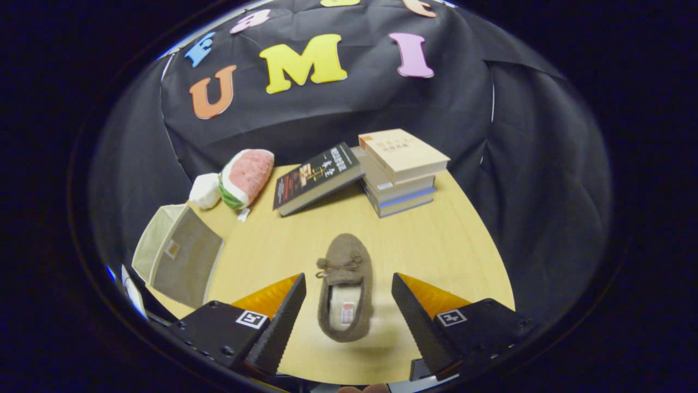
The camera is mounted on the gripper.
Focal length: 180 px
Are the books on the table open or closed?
Closed
distance from the table seen at (435, 245) to the spot at (502, 187), in cm? Number only.
64.4
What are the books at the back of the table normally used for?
Reading
In the actual world, the spot at (428, 263) is how far from the spot at (434, 244), in cm? Number only.
5.5
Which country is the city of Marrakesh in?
Morocco
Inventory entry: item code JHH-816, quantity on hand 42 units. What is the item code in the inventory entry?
The item code is JHH-816.
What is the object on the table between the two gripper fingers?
It is a brown slip-on shoe with a small bow.
Estimate how far from the lens the table seen at (435, 245) is. Report lengths in cm. Number only.
33.2
